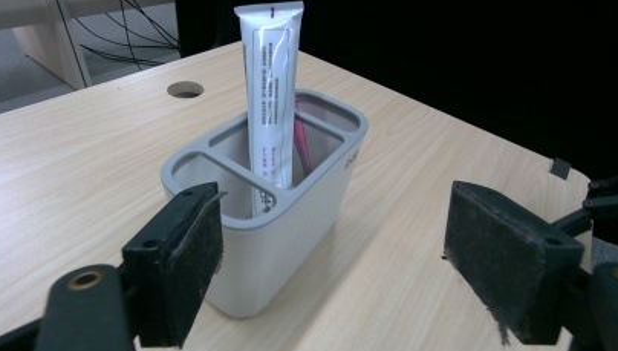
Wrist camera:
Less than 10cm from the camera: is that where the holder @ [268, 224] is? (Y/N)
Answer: N
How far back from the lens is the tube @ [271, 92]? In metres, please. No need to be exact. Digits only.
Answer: 0.22
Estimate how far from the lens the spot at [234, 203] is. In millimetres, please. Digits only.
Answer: 214
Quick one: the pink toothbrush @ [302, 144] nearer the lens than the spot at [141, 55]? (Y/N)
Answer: Y
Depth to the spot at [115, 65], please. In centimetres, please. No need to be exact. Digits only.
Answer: 163
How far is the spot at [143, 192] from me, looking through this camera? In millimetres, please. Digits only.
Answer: 316
